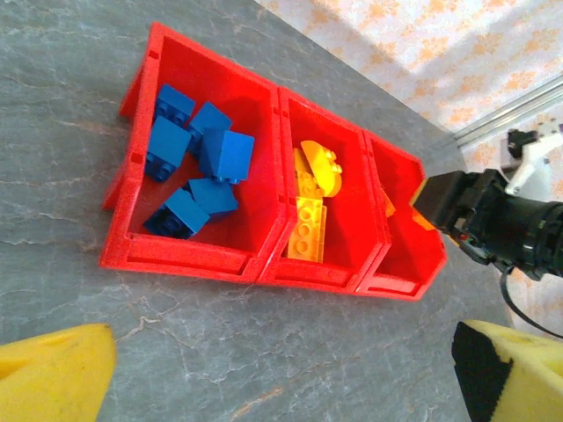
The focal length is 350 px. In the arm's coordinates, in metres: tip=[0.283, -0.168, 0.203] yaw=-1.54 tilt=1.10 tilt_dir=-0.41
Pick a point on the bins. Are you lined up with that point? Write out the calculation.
Bins: pixel (220, 258)
Spot straight below the gripper: (99, 372)
Offset right in the picture ≈ 0.059 m
Offset up in the picture ≈ 0.079 m
Picture right, in the arm's axes = (cos(yaw), sin(yaw)) = (cos(-1.54), sin(-1.54)) = (0.031, -1.000)
Picture up, in the arm's axes = (-sin(yaw), cos(yaw)) = (1.000, 0.031)
Move = offset right · picture right + offset up · picture up = 0.059 · (0.031, -1.000) + 0.079 · (1.000, 0.031) = (0.081, -0.057) m
New position = tip + move = (0.283, -0.168) + (0.081, -0.057) = (0.364, -0.225) m
Length of the move = √(0.081² + (-0.057)²) = 0.099 m
Lined up (within 0.02 m)? 0.099 ≥ 0.02, so no
